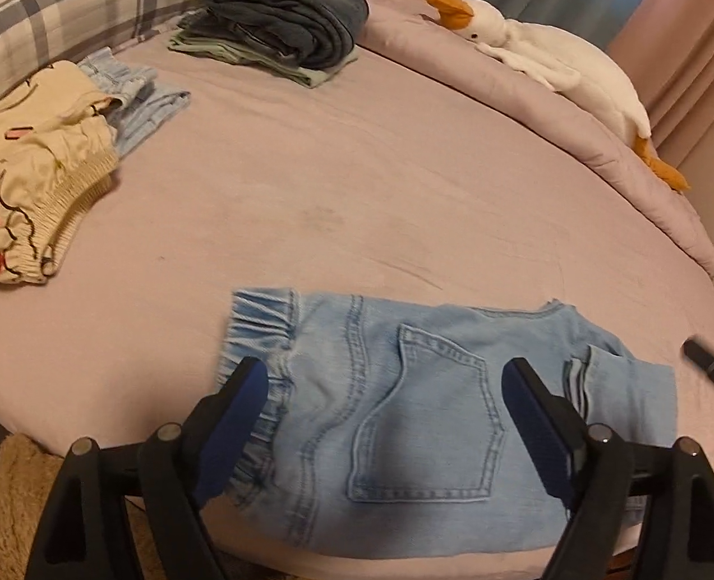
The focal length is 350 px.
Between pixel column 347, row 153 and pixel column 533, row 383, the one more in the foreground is pixel column 533, row 383.
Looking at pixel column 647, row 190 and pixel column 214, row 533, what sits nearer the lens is pixel column 214, row 533.
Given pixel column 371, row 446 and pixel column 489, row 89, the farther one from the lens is pixel column 489, row 89.
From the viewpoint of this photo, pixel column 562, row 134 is 21.1 inches away.
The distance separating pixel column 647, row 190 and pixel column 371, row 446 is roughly 32.7 inches.
